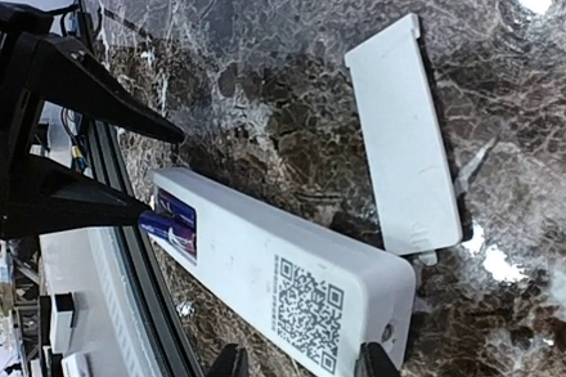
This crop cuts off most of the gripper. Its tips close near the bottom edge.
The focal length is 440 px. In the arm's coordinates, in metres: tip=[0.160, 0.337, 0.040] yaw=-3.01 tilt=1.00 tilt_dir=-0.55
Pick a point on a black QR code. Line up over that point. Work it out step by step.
Black QR code: pixel (306, 317)
Spot straight below the gripper: (339, 350)
Offset right in the image ≈ -0.012 m
Offset up in the image ≈ 0.007 m
Image right, in the arm's axes = (cos(yaw), sin(yaw)) = (cos(-3.01), sin(-3.01)) = (-0.991, -0.131)
Image up, in the arm's axes = (-sin(yaw), cos(yaw)) = (0.131, -0.991)
Move = offset right × image right + offset up × image up = -0.012 × (-0.991, -0.131) + 0.007 × (0.131, -0.991) = (0.013, -0.005) m
Target = tip + move = (0.160, 0.337) + (0.013, -0.005) = (0.173, 0.332) m
Distance to move = √(0.013² + (-0.005)²) = 0.014 m
Already lined up (within 0.02 m)? 0.014 < 0.02, so yes
